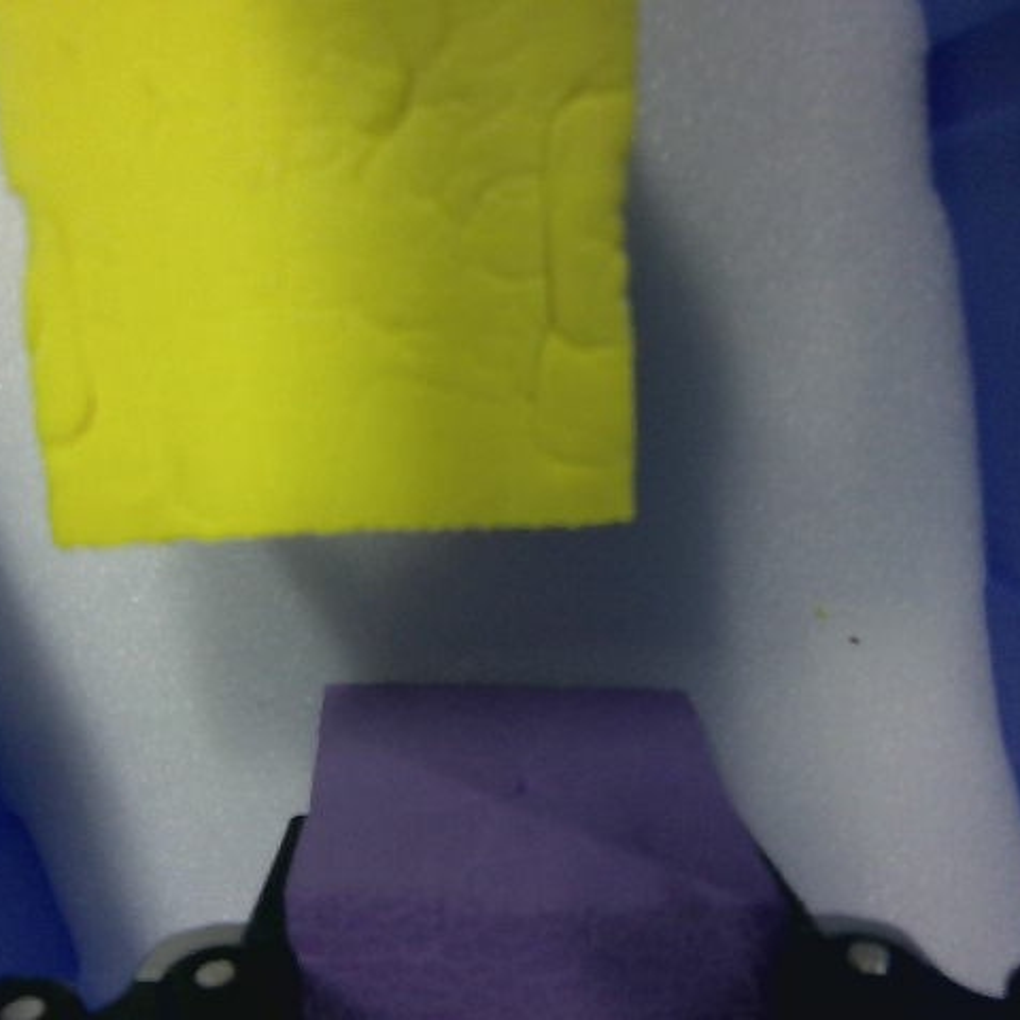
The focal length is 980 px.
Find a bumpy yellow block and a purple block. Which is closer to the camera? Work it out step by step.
Bumpy yellow block: at (332, 266), depth ≈ 9.2 cm
Purple block: at (521, 848), depth ≈ 11.9 cm
Compare the depths: 9.2 < 11.9
Closer to the camera: bumpy yellow block
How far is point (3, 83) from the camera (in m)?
0.088
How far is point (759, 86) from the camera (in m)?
0.146
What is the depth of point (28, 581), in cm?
16.7
